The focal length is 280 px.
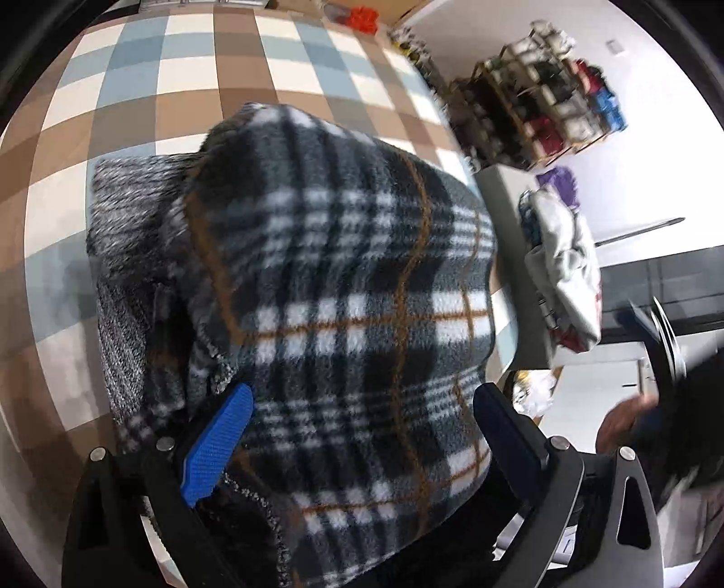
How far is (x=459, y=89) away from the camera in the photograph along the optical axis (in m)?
1.124

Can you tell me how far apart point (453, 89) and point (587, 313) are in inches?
58.21

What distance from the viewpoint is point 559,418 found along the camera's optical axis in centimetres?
148.3

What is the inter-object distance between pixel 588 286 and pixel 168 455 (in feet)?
1.883

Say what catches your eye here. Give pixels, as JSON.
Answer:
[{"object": "checkered table cover", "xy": [190, 59]}, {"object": "shoe rack", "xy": [539, 118]}]

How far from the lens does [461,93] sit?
3.703ft

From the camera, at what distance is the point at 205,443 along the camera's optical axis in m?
0.068

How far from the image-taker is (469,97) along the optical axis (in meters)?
1.116

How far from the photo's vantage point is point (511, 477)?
0.236ft

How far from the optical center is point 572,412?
1.452m

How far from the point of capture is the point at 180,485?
0.160ft

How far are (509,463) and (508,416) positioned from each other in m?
0.017

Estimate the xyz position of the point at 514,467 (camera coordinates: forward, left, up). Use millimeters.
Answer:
(71, -51, -52)

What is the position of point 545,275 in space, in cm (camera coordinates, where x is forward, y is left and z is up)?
(38.1, -30.2, 5.4)
